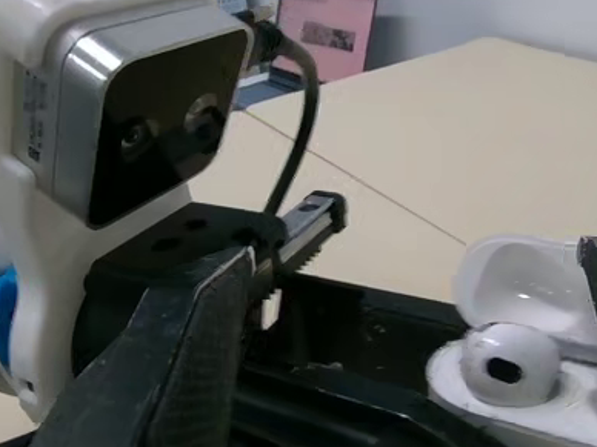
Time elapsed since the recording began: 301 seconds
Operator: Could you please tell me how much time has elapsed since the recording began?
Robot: The time elapsed since the recording began is 301 seconds.
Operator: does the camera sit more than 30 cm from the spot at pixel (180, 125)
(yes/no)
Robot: No.
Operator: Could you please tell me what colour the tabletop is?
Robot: The tabletop is a pale beige colour.
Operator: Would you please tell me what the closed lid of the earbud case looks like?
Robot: The lid is actually open.
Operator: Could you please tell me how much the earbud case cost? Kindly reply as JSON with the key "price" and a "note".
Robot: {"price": null, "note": "The price can't be told from the photo."}
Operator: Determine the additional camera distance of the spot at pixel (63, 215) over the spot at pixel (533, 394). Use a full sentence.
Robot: How much farther the spot at pixel (63, 215) is than the spot at pixel (533, 394) from the camera: 3.6 cm.
